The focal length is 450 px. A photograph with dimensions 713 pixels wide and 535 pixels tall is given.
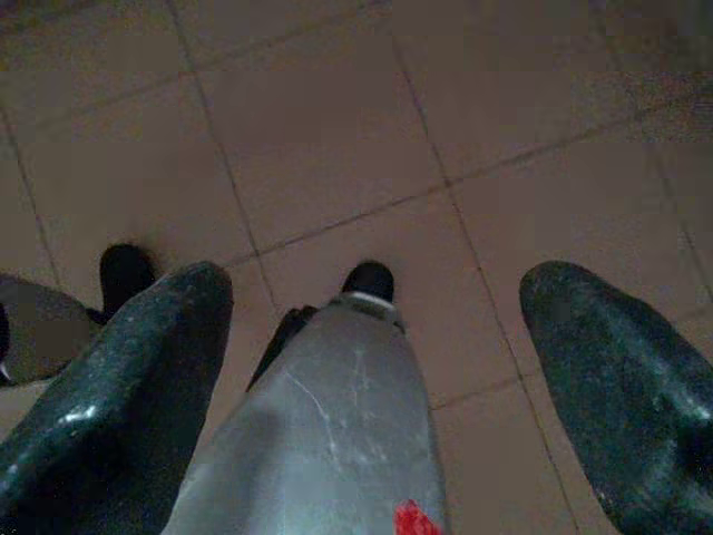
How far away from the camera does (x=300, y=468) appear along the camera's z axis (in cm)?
11.3

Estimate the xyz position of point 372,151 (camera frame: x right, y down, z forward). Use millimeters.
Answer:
(23, -162, 658)

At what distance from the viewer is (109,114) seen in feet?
2.195

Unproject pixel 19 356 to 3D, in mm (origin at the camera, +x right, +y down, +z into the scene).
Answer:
(-236, 66, 315)

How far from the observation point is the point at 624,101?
641mm

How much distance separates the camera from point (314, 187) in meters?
0.662

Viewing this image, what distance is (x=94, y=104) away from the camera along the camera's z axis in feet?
2.203

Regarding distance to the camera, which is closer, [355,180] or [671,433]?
[671,433]

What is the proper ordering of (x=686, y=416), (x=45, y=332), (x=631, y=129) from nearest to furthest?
(x=686, y=416) → (x=45, y=332) → (x=631, y=129)

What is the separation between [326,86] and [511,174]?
29.6 centimetres

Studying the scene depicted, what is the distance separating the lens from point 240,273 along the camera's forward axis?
670mm

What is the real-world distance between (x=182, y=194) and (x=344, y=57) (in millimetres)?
312

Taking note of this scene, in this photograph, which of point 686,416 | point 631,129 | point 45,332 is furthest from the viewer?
point 631,129

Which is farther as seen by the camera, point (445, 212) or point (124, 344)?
point (445, 212)

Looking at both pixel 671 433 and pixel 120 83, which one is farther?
pixel 120 83

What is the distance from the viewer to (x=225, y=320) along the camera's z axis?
3.60 inches

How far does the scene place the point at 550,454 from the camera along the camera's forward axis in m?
0.650

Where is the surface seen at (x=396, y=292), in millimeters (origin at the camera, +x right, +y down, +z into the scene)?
(57, 44, 654)

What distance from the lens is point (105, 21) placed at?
0.668 meters

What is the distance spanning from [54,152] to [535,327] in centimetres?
78.1

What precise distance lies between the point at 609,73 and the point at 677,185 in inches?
7.39

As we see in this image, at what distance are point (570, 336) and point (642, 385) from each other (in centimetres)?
1.7

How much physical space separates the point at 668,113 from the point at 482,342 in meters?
0.419
